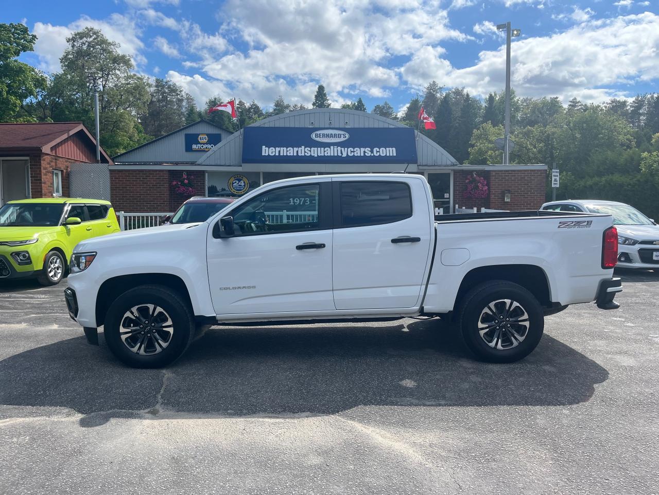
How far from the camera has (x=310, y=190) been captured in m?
5.20

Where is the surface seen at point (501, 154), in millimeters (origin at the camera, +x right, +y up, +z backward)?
(20022, 10776, -60969)

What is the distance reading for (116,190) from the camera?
17.2 meters

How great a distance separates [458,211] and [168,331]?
1503 centimetres

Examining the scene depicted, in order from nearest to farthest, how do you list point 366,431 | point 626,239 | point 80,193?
point 366,431 < point 626,239 < point 80,193

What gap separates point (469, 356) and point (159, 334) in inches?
122

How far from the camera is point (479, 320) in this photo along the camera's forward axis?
199 inches

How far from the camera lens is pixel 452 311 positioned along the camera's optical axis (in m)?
5.20

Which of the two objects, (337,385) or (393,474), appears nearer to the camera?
(393,474)

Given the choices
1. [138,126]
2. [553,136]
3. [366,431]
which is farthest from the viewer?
[138,126]

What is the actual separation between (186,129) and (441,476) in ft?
143

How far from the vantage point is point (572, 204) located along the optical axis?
1220 centimetres

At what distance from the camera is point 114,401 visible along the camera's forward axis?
4316 millimetres

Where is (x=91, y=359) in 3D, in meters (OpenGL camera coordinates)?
(-2.47, -1.16, -5.43)

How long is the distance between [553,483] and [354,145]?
16809 mm

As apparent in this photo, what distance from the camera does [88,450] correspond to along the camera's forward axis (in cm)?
349

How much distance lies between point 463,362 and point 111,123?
51.3 m

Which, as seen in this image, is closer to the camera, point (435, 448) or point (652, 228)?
point (435, 448)

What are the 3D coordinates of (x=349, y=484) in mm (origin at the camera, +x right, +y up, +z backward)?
(116, -1391, -3068)

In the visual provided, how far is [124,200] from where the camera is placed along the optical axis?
17297 millimetres

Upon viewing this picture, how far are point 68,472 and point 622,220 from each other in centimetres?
1169

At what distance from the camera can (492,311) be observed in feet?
16.6

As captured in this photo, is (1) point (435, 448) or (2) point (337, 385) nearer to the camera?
(1) point (435, 448)
